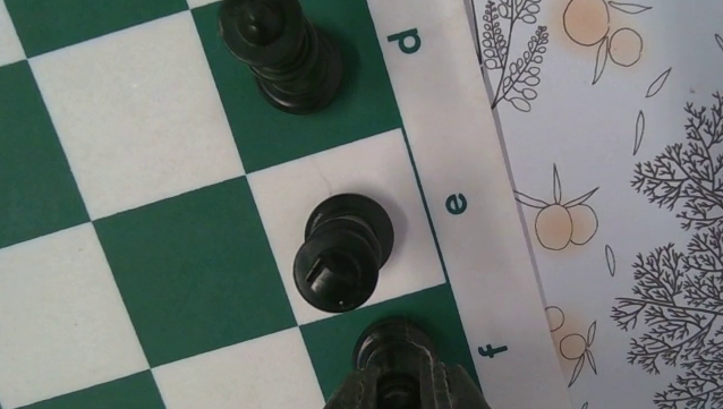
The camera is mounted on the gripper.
[request] is the camera less than 20 cm away from the point at 673,190
[reply] yep
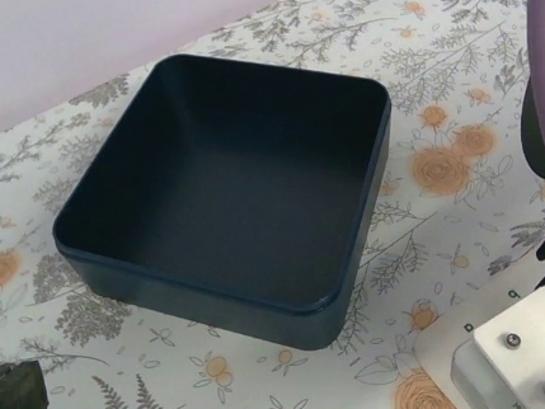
[request] is the camera less than 70 cm away from the point at 192,36
[reply] yep
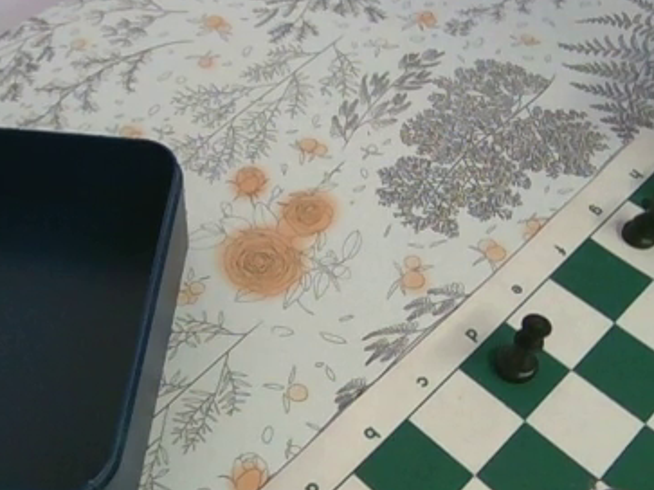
[request] is the camera less than 50 cm away from the point at 635,427
[reply] yep
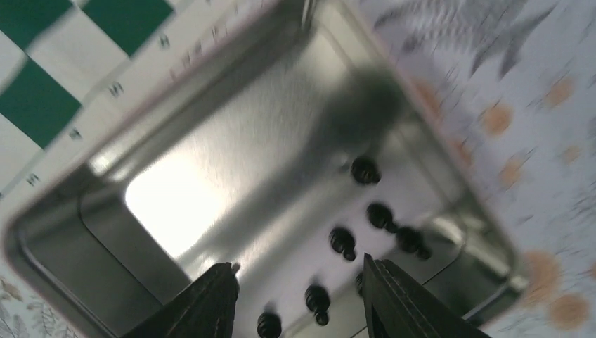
[request] is the camera less than 8.3 cm away from the point at 335,124
[reply] nope
